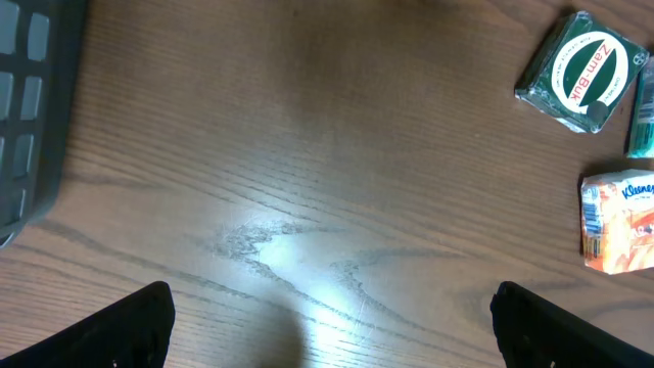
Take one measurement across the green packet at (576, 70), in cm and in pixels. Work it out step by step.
Real span ≈ 6.6 cm
Opposite edges: (539, 47), (620, 98)
Apparent span = √((620 − 539)² + (98 − 47)²) = 96 px
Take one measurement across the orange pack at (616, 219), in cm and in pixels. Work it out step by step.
Real span ≈ 7.7 cm
Opposite edges: (616, 172), (616, 273)
Apparent span = 273 − 172 = 101 px
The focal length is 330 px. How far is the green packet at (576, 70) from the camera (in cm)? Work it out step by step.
Depth = focal length × real span ÷ apparent span = 330 × 6.6 ÷ 96 = 22.7 cm
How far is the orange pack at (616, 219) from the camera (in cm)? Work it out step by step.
Depth = focal length × real span ÷ apparent span = 330 × 7.7 ÷ 101 = 25.2 cm
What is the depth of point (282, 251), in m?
0.272
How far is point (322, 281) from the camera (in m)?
0.277
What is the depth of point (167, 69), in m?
0.245
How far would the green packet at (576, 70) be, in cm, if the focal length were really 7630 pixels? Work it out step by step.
Depth = focal length × real span ÷ apparent span = 7630 × 6.6 ÷ 96 = 524.6 cm
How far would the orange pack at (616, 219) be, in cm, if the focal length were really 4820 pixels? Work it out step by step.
Depth = focal length × real span ÷ apparent span = 4820 × 7.7 ÷ 101 = 367.5 cm
